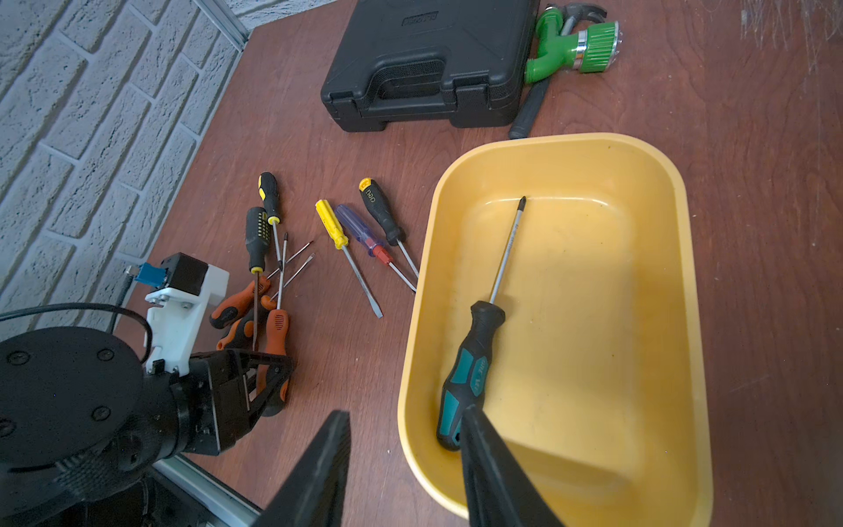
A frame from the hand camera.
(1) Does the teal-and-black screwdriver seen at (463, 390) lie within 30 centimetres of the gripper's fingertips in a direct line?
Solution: Yes
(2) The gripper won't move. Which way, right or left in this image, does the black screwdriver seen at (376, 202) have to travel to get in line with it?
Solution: Right
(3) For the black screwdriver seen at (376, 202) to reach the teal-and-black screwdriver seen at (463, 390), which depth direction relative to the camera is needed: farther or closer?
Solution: Closer
